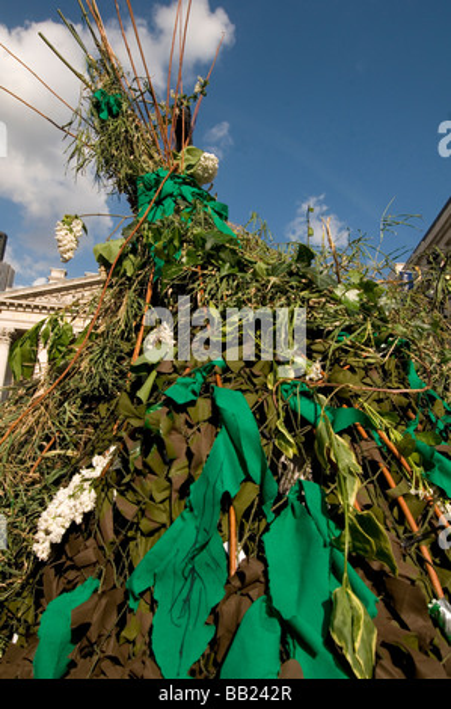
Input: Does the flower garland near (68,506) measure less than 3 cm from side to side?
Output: no
